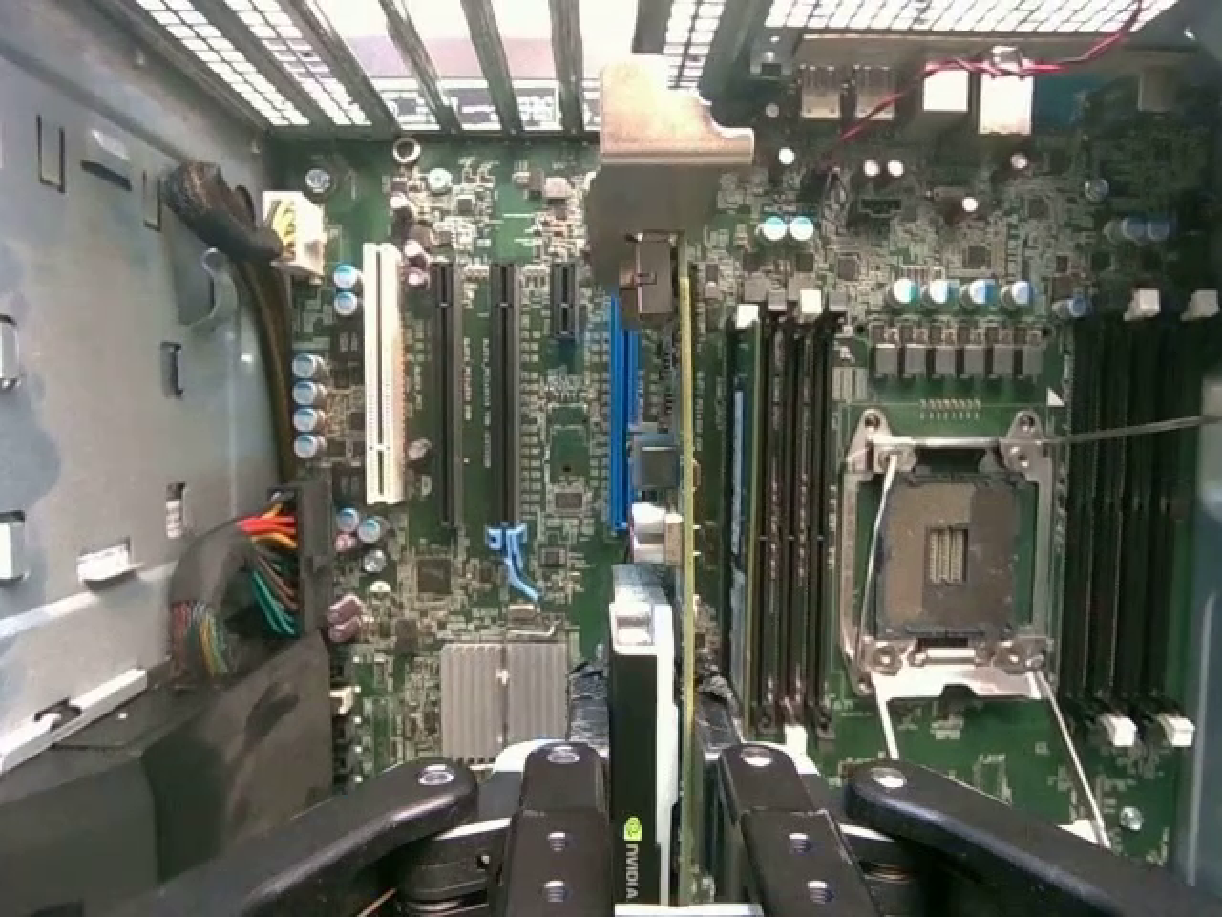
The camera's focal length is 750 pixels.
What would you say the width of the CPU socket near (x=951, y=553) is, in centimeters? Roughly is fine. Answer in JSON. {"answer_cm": 8}
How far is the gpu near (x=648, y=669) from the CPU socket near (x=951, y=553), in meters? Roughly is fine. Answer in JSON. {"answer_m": 0.19}
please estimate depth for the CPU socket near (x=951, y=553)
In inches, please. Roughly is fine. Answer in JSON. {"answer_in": 11}
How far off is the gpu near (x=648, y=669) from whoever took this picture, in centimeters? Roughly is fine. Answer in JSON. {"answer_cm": 12}
